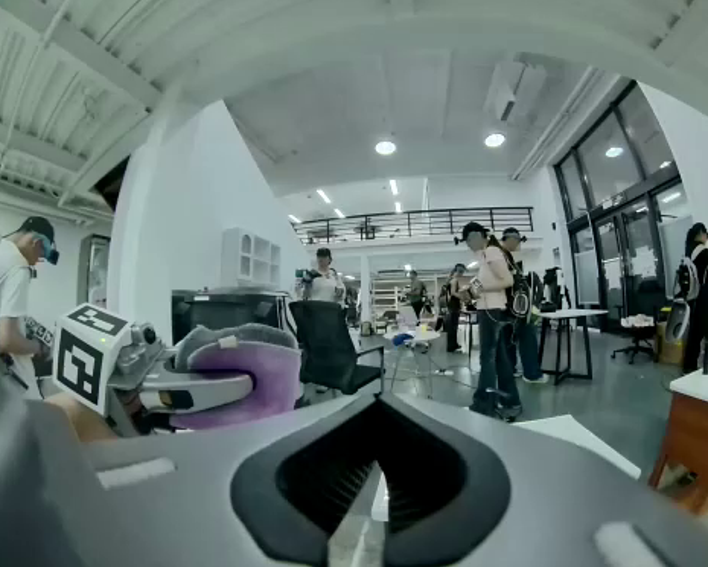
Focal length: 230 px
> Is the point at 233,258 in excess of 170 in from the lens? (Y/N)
N
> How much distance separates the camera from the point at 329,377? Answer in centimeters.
The point at 329,377 sits about 150.6 cm away.
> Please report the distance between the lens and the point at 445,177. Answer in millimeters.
Its depth is about 6584 mm.
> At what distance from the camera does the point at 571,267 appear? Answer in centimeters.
About 431.0 cm from the camera.
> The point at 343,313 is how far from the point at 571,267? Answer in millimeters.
About 6223 mm, straight-line.
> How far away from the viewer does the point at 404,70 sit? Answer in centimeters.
It's about 375.5 cm away.
